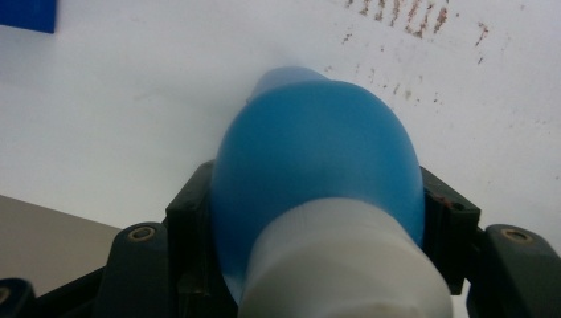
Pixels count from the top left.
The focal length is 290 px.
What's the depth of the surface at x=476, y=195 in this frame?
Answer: The surface at x=476, y=195 sits about 24.9 centimetres away.
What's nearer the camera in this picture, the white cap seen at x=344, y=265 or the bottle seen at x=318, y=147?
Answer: It's the white cap.
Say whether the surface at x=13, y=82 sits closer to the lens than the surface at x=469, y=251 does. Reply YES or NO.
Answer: NO
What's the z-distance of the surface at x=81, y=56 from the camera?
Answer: It's roughly 20.4 centimetres from the lens.
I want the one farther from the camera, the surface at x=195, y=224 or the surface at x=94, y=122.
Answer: It would be the surface at x=94, y=122.
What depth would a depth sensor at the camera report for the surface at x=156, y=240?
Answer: The depth is 6.9 centimetres.
